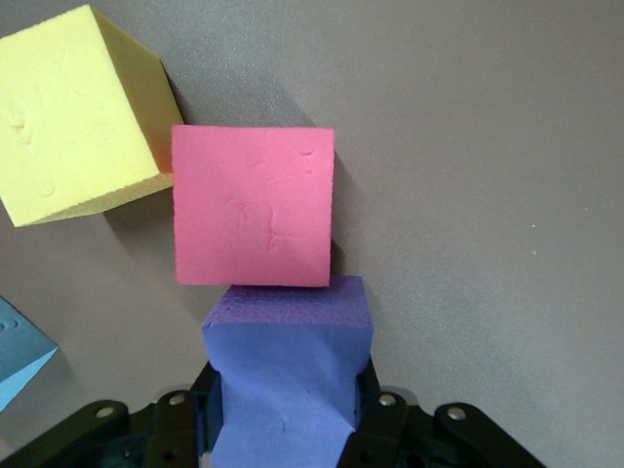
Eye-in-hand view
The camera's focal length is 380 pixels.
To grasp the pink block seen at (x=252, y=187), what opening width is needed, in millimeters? ~58 millimeters
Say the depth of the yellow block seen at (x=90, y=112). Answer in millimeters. ~135 millimeters
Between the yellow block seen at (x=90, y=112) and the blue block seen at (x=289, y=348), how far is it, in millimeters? ~110 millimeters
